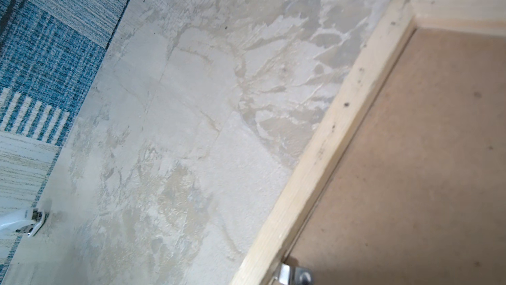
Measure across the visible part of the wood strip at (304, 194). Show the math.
Real span ≈ 1.5 cm
Opposite edges: (287, 184), (315, 200)
Span in pixels = √((315 - 287)² + (200 - 184)²) = 32 px
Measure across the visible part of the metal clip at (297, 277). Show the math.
Real span ≈ 1.7 cm
Opposite edges: (276, 273), (312, 280)
Span in pixels = √((312 - 276)² + (280 - 273)²) = 37 px
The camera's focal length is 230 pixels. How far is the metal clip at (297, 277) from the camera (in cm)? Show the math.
Distance from the camera = focal length × real span / span in pixels = 230 × 1.7 / 37 = 10.6 cm
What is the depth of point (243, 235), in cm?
13.7
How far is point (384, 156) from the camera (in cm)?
9.4
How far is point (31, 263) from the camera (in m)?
0.34
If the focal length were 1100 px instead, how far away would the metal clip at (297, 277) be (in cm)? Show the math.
Distance from the camera = focal length × real span / span in pixels = 1100 × 1.7 / 37 = 50.5 cm
